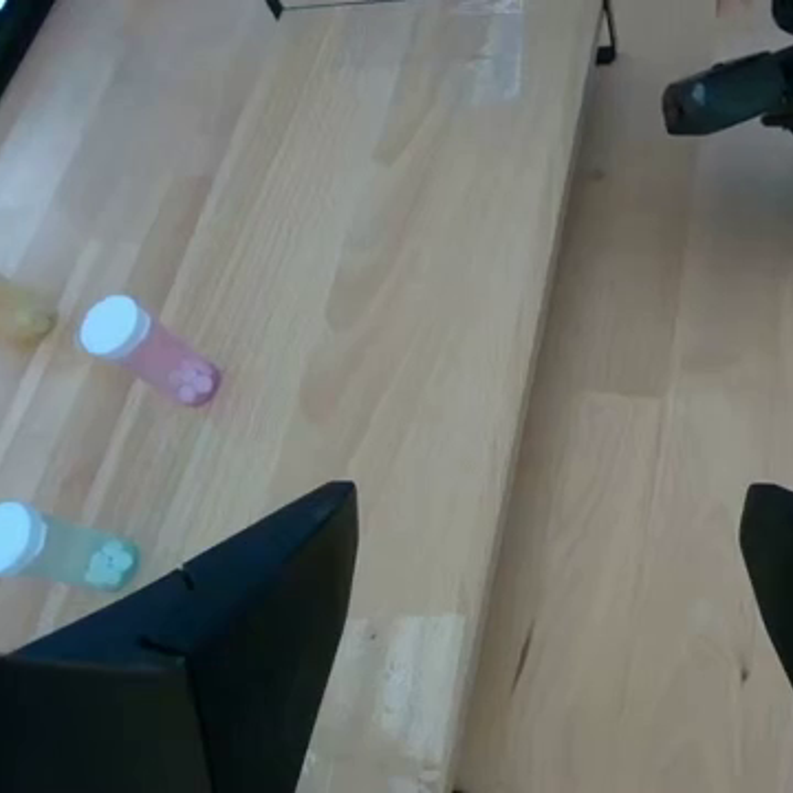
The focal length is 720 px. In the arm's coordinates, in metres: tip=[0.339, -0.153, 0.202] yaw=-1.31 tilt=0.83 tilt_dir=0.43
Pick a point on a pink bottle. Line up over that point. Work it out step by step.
Pink bottle: at (126, 338)
Where the gripper would land: (602, 675)
Error right in the image ~ -0.174 m
Error up in the image ~ 0.118 m
Image right, in the arm's axes = (cos(yaw), sin(yaw)) = (cos(-1.31), sin(-1.31)) = (0.258, -0.966)
Image up, in the arm's axes = (-sin(yaw), cos(yaw)) = (0.966, 0.258)
Move = error right * image right + error up * image up = -0.174 * (0.258, -0.966) + 0.118 * (0.966, 0.258) = (0.069, 0.199) m
New position = tip + move = (0.339, -0.153) + (0.069, 0.199) = (0.408, 0.046) m
Distance to move = sqrt(0.069**2 + 0.199**2) = 0.211 m
Lined up to begin with (within 0.02 m)? 0.211 >= 0.02, so no
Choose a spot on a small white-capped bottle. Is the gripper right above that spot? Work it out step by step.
Small white-capped bottle: at (31, 547)
Where the gripper would land: (602, 675)
Error right in the image ~ -0.198 m
Error up in the image ~ 0.036 m
Image right, in the arm's axes = (cos(yaw), sin(yaw)) = (cos(-1.31), sin(-1.31)) = (0.258, -0.966)
Image up, in the arm's axes = (-sin(yaw), cos(yaw)) = (0.966, 0.258)
Move = error right * image right + error up * image up = -0.198 * (0.258, -0.966) + 0.036 * (0.966, 0.258) = (-0.016, 0.201) m
New position = tip + move = (0.339, -0.153) + (-0.016, 0.201) = (0.323, 0.048) m
Distance to move = sqrt((-0.016)**2 + 0.201**2) = 0.202 m
Lined up (within 0.02 m)? 0.202 >= 0.02, so no
